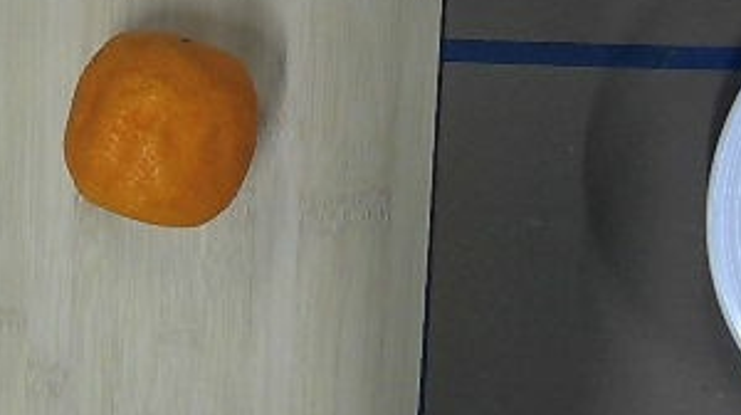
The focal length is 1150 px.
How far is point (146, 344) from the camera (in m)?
0.493
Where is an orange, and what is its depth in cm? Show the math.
Location: (161, 129)
Endpoints: (72, 99), (250, 158)
Span in the image = √((250 - 72)² + (158 - 99)²) = 188 px
Real span ≈ 7.0 cm
Depth = focal length · real span / span in the image = 1150 · 7.0 / 188 = 42.8 cm
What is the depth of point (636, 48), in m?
0.483
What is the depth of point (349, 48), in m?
0.477
